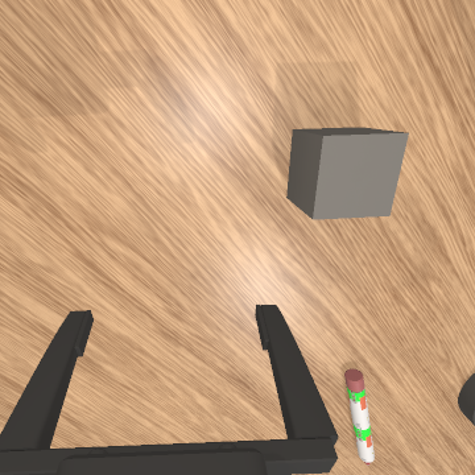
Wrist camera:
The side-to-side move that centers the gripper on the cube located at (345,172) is 8.7 cm right.
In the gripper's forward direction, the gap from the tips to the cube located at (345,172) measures 5.4 cm.
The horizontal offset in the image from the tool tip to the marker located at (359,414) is 15.6 cm right.
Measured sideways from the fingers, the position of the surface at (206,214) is 1.8 cm right.
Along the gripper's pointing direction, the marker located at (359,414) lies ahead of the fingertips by 3.5 cm.
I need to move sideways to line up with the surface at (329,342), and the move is 12.2 cm right.
